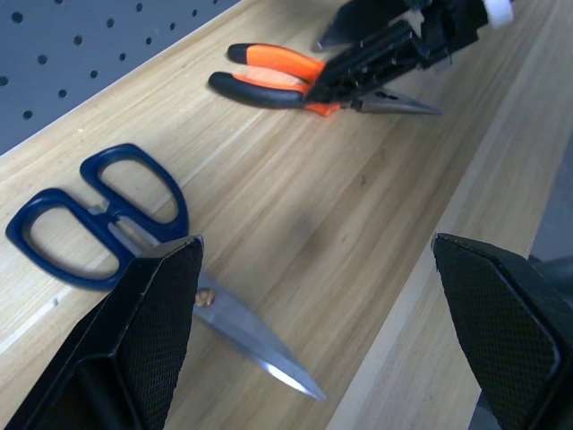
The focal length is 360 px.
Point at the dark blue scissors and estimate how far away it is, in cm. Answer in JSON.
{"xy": [100, 221], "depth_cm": 18.5}
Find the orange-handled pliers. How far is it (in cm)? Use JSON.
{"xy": [247, 90], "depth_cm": 24.1}
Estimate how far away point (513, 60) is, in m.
0.305
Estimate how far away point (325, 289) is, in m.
0.188
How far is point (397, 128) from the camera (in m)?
0.251
